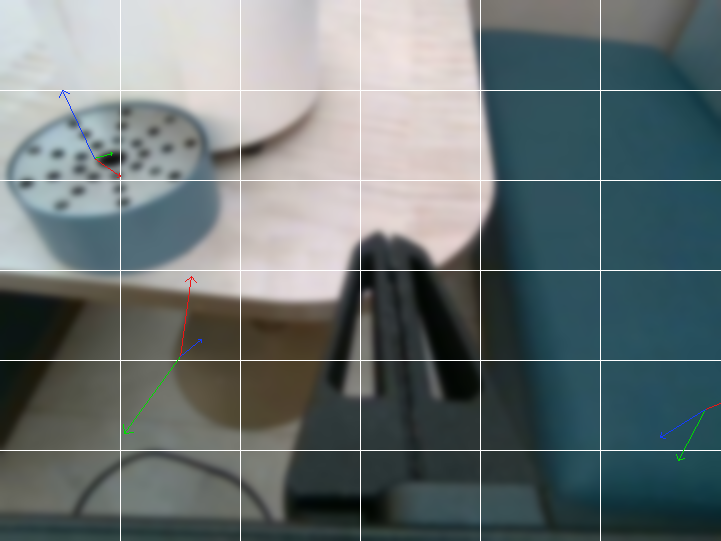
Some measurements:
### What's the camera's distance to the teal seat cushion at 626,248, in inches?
roughly 30.5 inches

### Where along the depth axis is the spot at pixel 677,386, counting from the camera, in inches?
roughly 24.5 inches

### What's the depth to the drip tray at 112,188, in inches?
roughly 11.0 inches

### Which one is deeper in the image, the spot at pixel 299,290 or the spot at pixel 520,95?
the spot at pixel 520,95

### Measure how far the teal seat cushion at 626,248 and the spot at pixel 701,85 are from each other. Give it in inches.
roughly 24.5 inches

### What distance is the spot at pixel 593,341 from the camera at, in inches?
roughly 26.0 inches

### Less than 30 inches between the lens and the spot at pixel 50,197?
yep

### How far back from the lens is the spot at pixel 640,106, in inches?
roughly 41.4 inches

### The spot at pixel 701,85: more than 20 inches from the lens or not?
yep

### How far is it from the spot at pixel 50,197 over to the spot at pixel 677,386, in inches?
roughly 27.8 inches

